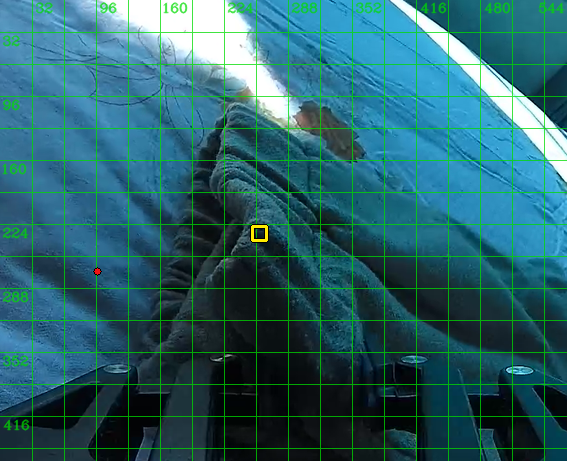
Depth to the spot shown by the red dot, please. 16.0 centimetres or so.
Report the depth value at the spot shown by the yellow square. Maybe 13.4 centimetres.
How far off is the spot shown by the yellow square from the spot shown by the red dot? Close to 6.5 centimetres.
